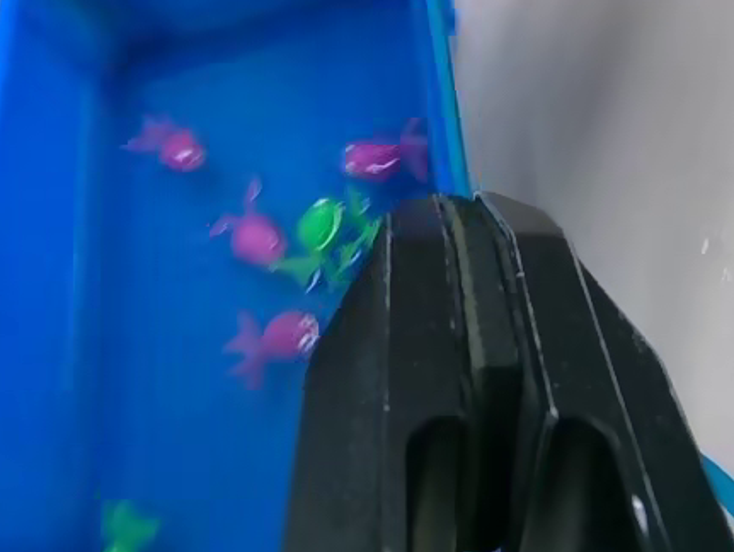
**How far is the point at [680, 94] from where the picture was taken in mm? Answer in a sentence.**
Seen from the camera, the point at [680, 94] lies at a depth of 285 mm.

**How far is the point at [307, 280] from where the picture was taken in mm? Answer in a sentence.**
Seen from the camera, the point at [307, 280] lies at a depth of 267 mm.

**How far is the point at [521, 494] from where the picture was taken in mm? Answer in a sentence.**
Seen from the camera, the point at [521, 494] lies at a depth of 64 mm.

**How far is the point at [612, 321] from where the picture was taken in mm? Answer in a sentence.**
Seen from the camera, the point at [612, 321] lies at a depth of 63 mm.

